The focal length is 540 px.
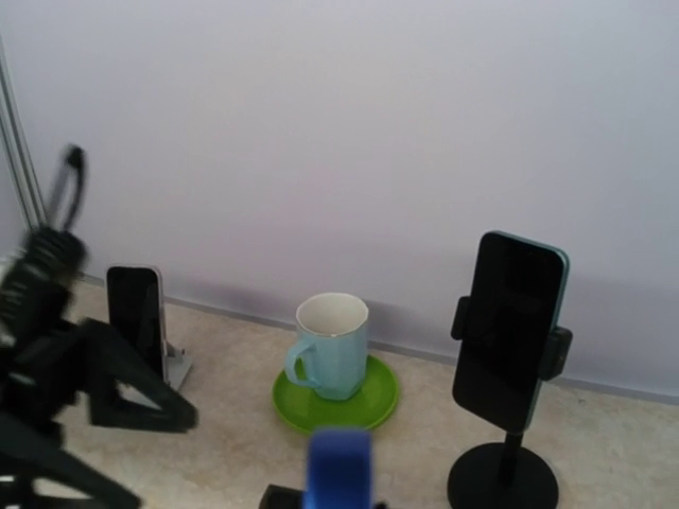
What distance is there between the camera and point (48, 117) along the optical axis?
0.814 meters

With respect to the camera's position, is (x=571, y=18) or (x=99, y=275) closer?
(x=571, y=18)

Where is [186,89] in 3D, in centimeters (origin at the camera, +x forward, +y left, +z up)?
(69.0, 19.7, 22.0)

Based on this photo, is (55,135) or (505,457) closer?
(505,457)

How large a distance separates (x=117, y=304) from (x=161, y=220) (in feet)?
0.753

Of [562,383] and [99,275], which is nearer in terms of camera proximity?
[562,383]

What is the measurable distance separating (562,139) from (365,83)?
0.225 meters

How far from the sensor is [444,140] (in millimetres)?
592

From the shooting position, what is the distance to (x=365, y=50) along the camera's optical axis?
0.577m

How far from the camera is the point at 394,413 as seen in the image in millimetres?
623

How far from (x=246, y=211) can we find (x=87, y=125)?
0.993 feet

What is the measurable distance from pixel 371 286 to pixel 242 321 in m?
0.210

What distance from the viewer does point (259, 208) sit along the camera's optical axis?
733 millimetres

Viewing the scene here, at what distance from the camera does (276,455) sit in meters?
0.573

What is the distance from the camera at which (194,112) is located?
0.701 m

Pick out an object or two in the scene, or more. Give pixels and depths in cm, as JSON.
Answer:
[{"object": "small silver stand", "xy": [180, 370], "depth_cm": 69.3}, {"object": "light blue cup", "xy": [334, 346], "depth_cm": 57.7}, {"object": "green saucer", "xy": [373, 405], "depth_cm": 62.4}]

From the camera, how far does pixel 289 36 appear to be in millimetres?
603

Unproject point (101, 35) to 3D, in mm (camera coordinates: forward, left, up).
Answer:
(701, 331, 312)
